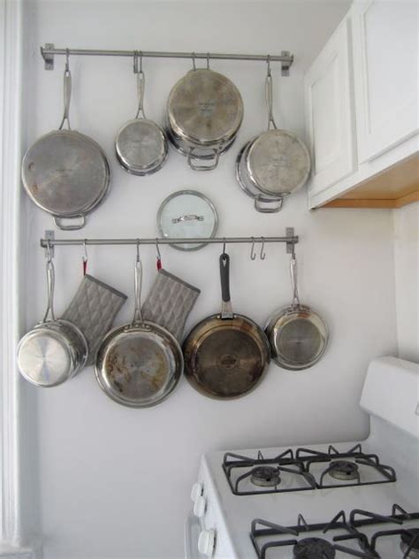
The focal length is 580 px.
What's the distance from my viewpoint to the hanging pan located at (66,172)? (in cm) 174.8 cm.
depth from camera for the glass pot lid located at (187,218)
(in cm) 183.8 cm.
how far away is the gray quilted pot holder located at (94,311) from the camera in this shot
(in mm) 1779 mm.
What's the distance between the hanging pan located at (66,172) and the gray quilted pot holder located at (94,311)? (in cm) 43.0 cm.
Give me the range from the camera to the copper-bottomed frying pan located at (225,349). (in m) 1.802 m.
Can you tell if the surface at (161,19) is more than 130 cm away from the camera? Yes.
